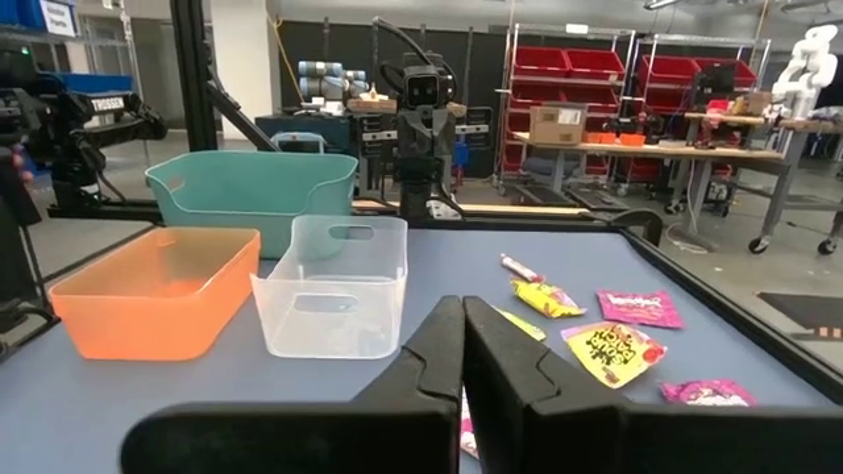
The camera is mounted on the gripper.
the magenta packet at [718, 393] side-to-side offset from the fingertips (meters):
0.238 right
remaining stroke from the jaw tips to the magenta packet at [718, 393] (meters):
0.195
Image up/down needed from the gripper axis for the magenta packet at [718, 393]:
down
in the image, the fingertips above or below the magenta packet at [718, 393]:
above
